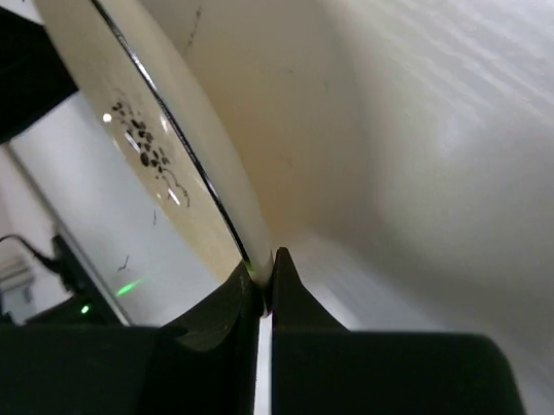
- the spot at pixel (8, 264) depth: 69 centimeters
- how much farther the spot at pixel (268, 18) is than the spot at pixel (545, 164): 4 centimeters
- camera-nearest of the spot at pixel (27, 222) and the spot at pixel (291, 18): The spot at pixel (291, 18)
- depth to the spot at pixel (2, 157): 51 centimeters
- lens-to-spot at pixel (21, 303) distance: 74 centimeters
